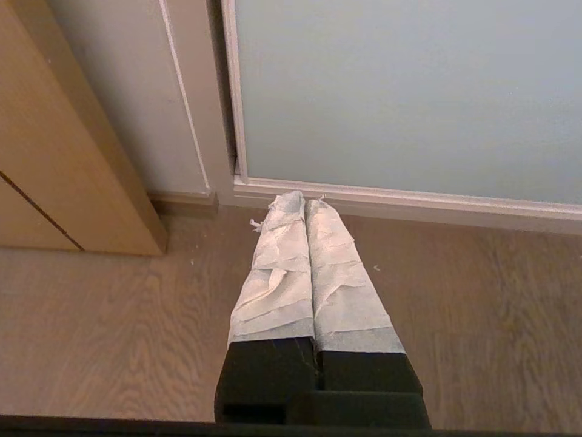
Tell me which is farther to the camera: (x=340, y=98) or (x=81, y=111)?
(x=340, y=98)

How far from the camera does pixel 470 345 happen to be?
701 mm

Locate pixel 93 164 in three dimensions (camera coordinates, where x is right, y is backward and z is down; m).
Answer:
(-0.236, -0.457, -0.065)

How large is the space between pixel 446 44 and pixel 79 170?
0.459 m

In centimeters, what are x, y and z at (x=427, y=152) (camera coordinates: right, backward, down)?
(21.5, -64.5, -10.4)

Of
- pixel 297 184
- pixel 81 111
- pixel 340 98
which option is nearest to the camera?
pixel 81 111

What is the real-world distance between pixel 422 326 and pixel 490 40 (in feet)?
1.513

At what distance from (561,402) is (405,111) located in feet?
1.777

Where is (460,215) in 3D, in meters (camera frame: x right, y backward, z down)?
(0.327, -0.791, -0.006)

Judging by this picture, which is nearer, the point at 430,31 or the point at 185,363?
the point at 430,31

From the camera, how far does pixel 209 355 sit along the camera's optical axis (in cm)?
65.5

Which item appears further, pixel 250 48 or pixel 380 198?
pixel 380 198

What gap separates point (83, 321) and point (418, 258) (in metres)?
0.618

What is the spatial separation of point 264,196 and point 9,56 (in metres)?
0.490

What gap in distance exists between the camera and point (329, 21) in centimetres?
44.3

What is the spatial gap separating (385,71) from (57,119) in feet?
1.252

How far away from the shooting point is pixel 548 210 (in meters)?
0.777

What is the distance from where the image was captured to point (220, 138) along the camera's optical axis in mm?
603

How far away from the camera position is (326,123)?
23.33 inches

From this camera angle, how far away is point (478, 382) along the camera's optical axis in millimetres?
674

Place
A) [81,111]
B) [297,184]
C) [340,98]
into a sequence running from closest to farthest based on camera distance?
[81,111]
[340,98]
[297,184]

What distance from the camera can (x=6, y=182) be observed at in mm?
503

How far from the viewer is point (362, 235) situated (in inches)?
30.64
